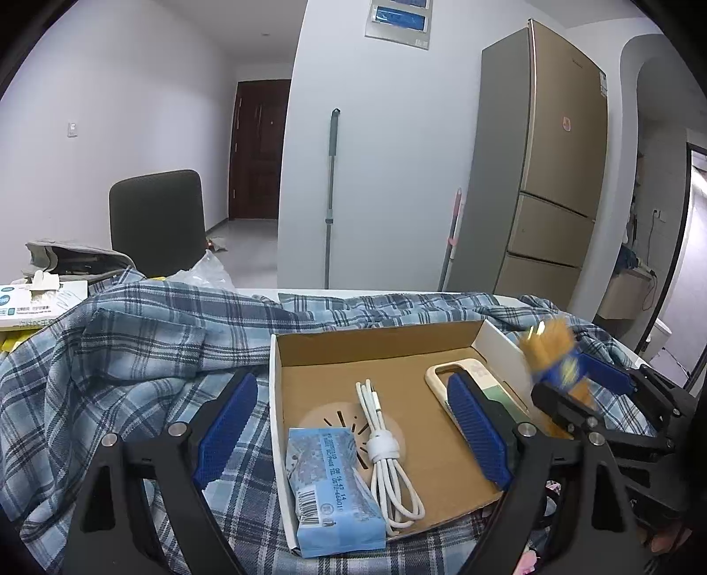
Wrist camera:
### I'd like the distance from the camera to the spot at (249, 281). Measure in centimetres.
I'd estimate 213.4 cm.

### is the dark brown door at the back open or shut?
The dark brown door is shut.

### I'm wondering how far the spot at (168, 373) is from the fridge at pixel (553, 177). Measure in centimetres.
About 123.7 cm, straight-line.

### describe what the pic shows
A gripper reaches toward an open cardboard box holding a light blue packet, a white cable and a pale rounded item, all on blue plaid fabric, with a chair and a tall fridge in the room behind.

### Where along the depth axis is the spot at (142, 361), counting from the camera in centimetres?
It's about 17.4 cm away.

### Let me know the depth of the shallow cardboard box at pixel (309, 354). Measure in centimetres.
The depth is 25.3 cm.

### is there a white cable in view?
Yes, there's a bundled white cable in the cardboard box.

